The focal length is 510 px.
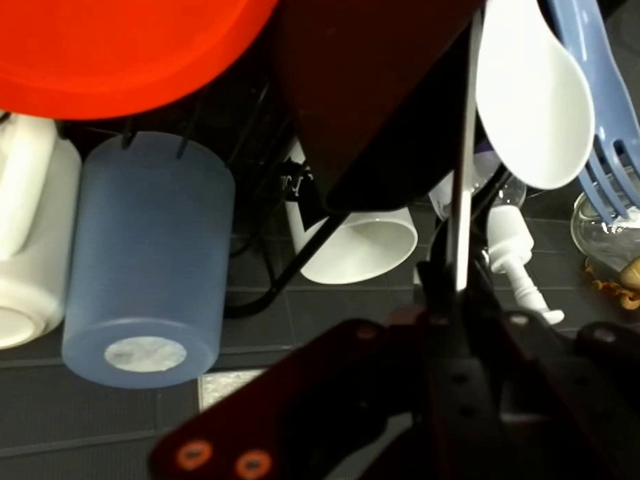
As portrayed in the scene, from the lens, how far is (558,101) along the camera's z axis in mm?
153

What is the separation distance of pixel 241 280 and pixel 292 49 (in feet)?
0.643

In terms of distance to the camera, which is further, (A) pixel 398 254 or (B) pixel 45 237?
(A) pixel 398 254

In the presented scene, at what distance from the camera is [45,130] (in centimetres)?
23.2

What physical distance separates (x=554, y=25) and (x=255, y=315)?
27.0 cm

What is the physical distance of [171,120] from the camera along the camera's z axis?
0.279 metres

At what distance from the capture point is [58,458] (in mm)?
276

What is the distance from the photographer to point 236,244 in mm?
370

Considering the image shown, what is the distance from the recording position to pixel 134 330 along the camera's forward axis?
231mm

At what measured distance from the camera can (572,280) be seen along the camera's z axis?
549 mm

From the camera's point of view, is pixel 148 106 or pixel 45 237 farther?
pixel 45 237

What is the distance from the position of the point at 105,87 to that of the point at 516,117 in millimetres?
158

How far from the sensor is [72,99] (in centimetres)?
20.8

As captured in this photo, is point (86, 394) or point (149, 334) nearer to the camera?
point (149, 334)

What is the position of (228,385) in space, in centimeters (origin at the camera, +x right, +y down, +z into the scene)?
(-5.8, 9.4, 33.0)

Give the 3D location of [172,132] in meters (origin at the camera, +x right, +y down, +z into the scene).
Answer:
(-0.081, -0.059, 0.287)

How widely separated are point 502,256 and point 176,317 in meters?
0.150

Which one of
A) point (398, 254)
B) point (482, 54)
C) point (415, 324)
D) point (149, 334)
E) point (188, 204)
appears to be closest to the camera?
point (415, 324)

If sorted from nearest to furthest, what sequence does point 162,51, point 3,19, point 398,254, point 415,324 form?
point 415,324
point 3,19
point 162,51
point 398,254

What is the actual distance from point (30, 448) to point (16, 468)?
1.0cm

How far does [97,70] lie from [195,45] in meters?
0.039

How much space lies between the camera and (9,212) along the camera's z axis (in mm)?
224

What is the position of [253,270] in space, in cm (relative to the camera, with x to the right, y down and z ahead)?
(-4.8, 2.2, 37.4)
